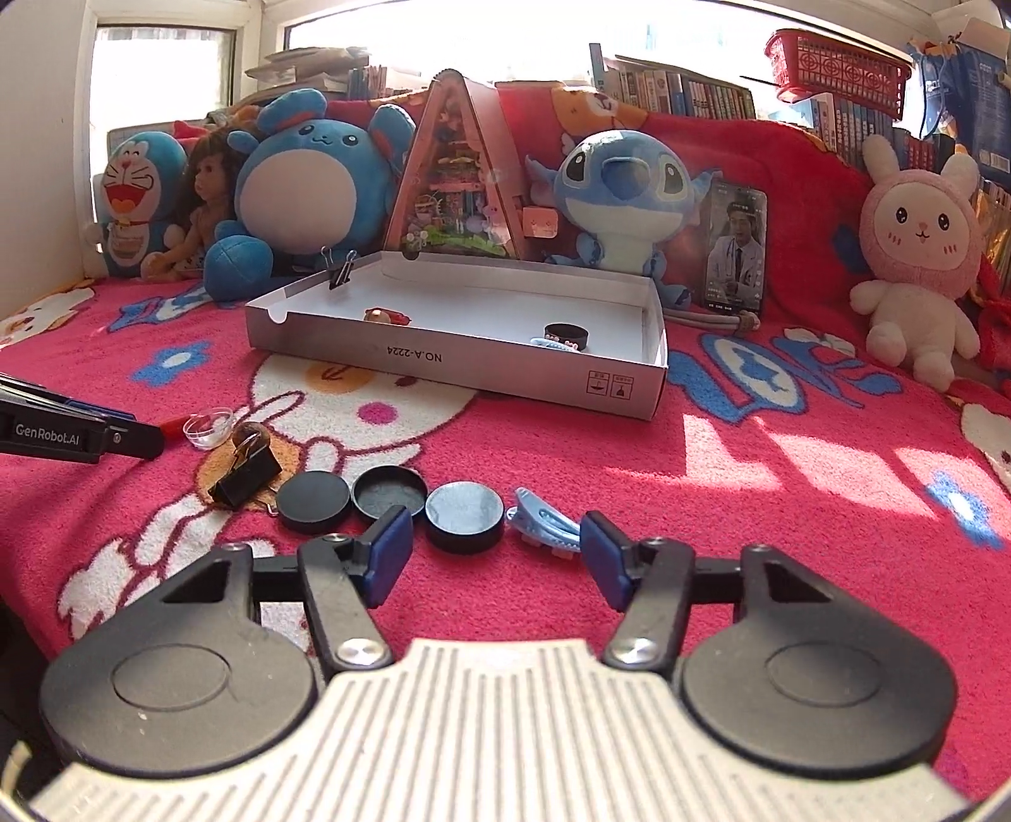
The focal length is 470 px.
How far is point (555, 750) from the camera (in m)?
0.039
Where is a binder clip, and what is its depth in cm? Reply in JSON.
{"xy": [254, 466], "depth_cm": 19.6}
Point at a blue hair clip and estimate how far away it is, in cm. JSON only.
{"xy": [542, 526], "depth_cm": 18.0}
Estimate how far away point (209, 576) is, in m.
0.072
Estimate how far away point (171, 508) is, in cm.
17.6
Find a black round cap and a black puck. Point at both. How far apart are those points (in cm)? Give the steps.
Black round cap: pixel (384, 486), depth ≈ 20.4 cm
Black puck: pixel (465, 515), depth ≈ 18.6 cm
Difference in the image plane ≈ 3.8 cm
Depth difference = 20.4 - 18.6 = 1.8 cm
Straight-line distance = sqrt(difference in the image plane^2 + depth difference^2) = sqrt(3.8^2 + 1.8^2) = 4.2 cm
